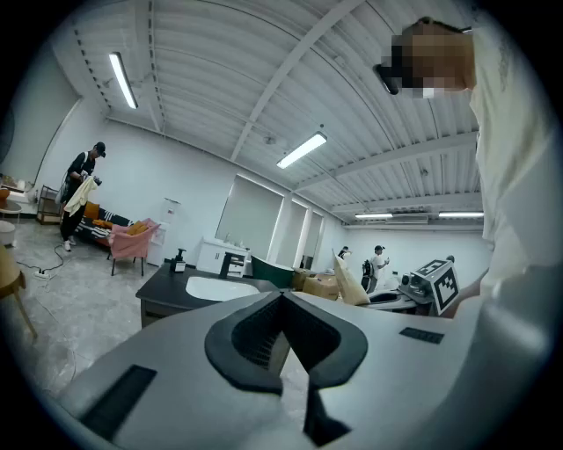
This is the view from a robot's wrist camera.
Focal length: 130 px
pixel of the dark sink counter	167,295
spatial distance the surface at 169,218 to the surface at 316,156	10.4 feet
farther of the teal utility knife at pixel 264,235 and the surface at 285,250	no teal utility knife in this image
